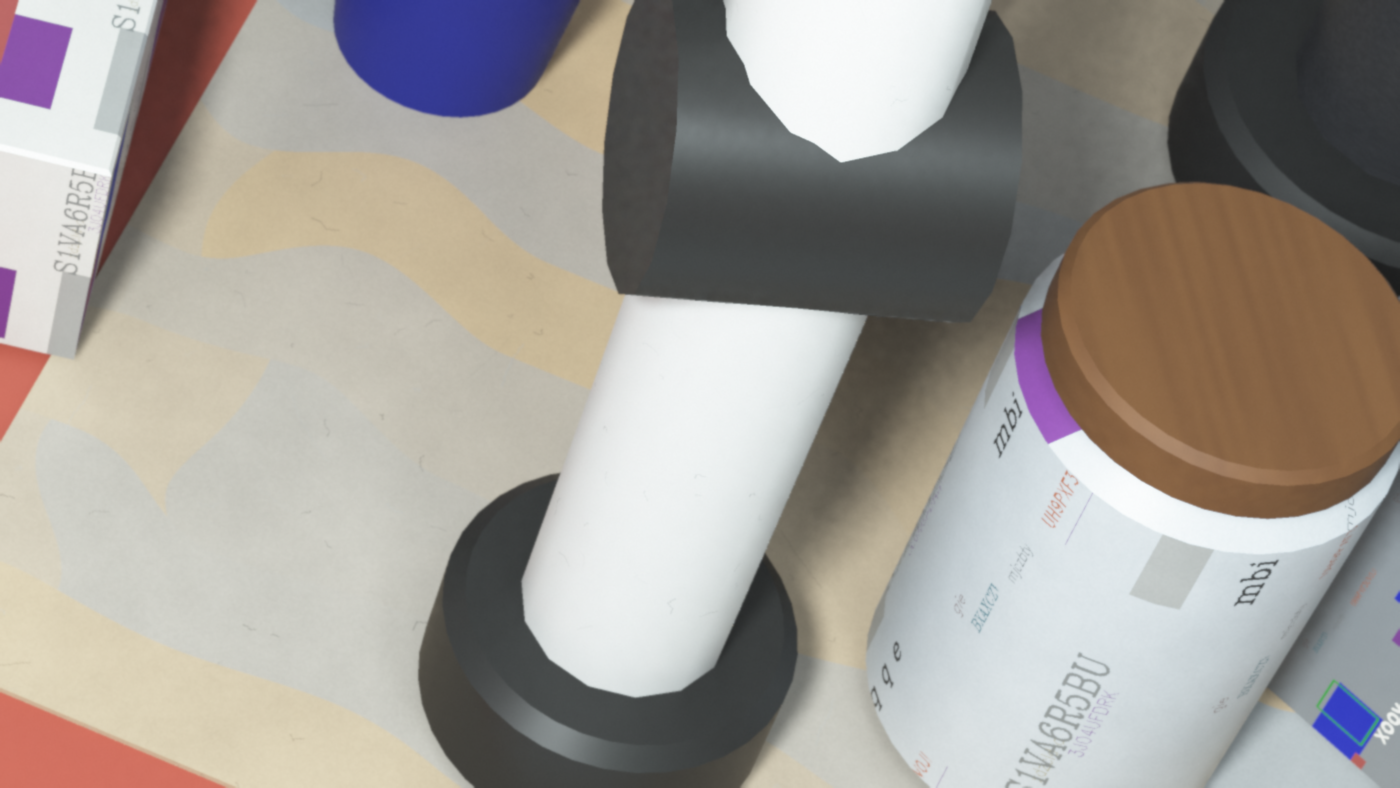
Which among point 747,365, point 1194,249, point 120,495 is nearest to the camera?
point 747,365

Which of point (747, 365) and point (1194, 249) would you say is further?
point (1194, 249)

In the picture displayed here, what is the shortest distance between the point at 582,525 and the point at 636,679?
4.1cm

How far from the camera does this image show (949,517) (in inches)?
33.61

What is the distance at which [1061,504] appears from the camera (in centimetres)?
81.3

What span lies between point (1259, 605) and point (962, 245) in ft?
0.421

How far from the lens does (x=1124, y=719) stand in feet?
2.786

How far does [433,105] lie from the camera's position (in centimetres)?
97.4

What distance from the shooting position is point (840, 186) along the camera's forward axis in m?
0.724

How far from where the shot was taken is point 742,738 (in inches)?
33.56

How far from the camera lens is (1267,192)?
98.3cm

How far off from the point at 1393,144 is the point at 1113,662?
0.654 ft

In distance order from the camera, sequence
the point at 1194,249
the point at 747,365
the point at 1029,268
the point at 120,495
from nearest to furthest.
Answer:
the point at 747,365 < the point at 1194,249 < the point at 120,495 < the point at 1029,268

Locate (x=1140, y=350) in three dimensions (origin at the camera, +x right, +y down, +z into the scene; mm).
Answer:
(84, -8, 802)

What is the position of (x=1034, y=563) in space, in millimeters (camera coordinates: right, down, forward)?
(66, 33, 828)

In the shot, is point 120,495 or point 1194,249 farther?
point 120,495

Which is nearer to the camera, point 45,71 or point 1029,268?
point 45,71

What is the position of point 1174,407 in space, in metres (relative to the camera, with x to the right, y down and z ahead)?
(0.090, 0.003, 0.796)

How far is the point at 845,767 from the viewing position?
0.894 meters

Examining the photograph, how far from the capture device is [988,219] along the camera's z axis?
73.1 cm

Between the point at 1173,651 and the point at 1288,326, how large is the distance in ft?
0.226

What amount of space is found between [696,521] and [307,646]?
4.57 inches

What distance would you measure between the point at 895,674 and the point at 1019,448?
0.085m
